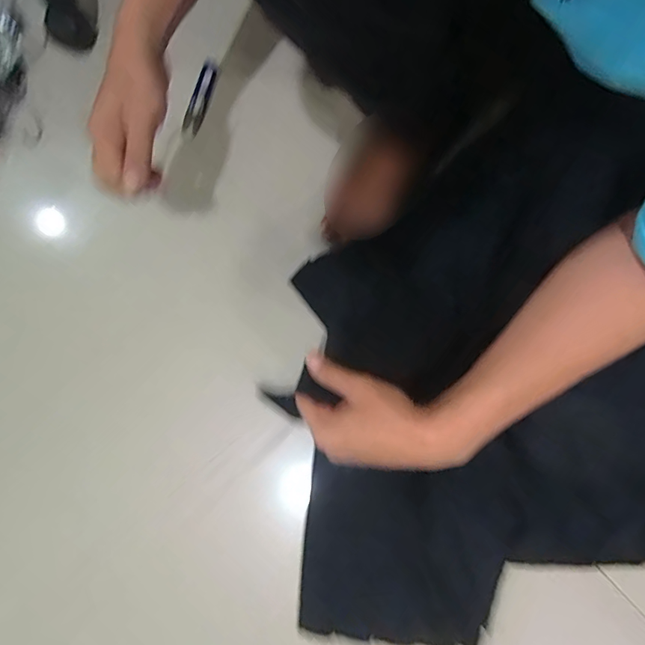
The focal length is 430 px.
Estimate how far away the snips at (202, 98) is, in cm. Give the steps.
Edge pixels: (214, 62), (188, 132)
Actual size ≈ 11.2 cm
Size in pixels = √((214 − 188)² + (132 − 62)²) = 75 px
Depth = focal length × actual size / size in pixels = 430 × 11.2 / 75 = 64.2 cm
